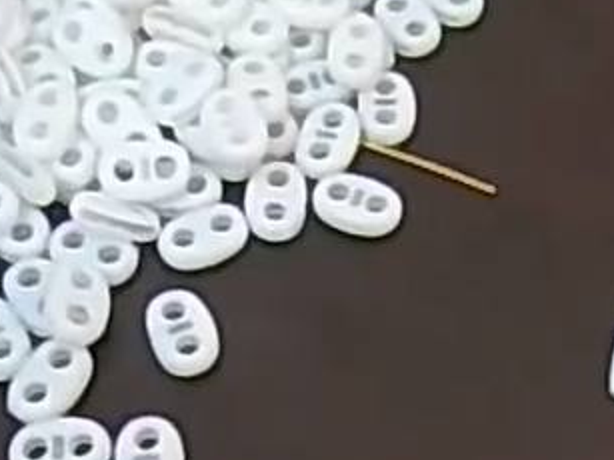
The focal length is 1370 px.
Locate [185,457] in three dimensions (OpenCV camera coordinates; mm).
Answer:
(-28, 51, 310)

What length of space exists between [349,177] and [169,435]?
0.082 metres

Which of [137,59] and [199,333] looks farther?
[137,59]

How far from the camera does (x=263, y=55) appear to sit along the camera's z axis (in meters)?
0.365

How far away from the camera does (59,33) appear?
1.183ft

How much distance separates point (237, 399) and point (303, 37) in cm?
10.8

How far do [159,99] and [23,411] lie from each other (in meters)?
0.086

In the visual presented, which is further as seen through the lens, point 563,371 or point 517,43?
point 517,43

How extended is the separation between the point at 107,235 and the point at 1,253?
26 millimetres

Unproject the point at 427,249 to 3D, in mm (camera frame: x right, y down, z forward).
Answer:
(30, 5, 343)

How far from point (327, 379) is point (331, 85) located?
8.4 cm

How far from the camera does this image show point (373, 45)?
0.363 meters

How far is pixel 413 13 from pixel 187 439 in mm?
139

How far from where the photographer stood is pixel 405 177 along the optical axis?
13.91 inches

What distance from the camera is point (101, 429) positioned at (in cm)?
31.3

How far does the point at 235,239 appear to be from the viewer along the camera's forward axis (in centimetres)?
34.2

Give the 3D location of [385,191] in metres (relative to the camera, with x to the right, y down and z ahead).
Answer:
(0.020, -0.010, 0.346)

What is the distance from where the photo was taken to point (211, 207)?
345 millimetres

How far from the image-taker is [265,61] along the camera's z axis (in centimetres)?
36.4

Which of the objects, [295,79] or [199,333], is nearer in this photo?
[199,333]

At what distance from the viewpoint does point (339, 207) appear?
34.5 cm
